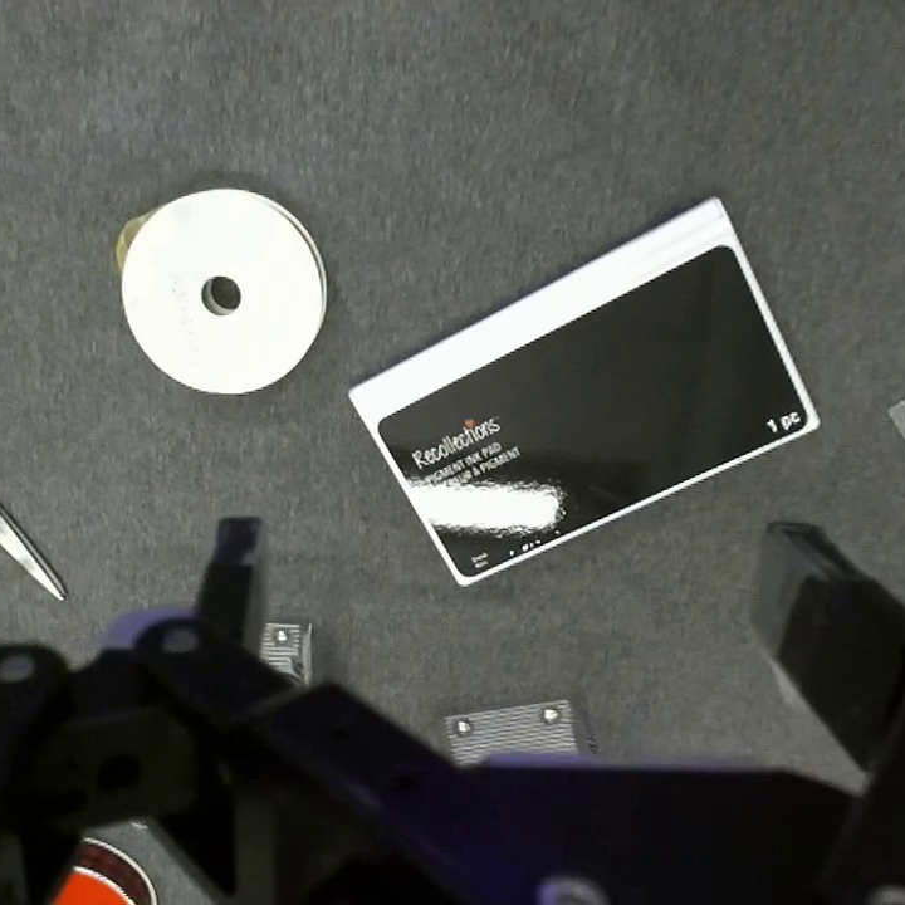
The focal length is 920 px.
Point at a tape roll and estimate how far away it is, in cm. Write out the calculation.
Position in the image: (218, 259)
Edges: (194, 193), (255, 389)
Size in the image = √((255 - 194)² + (389 - 193)²) = 205 px
Real size ≈ 9.9 cm
Distance from the camera = focal length × real size / size in the image = 920 × 9.9 / 205 = 44.4 cm
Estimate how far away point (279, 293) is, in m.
0.45
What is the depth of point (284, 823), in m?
0.10
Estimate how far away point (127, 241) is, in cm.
45.0
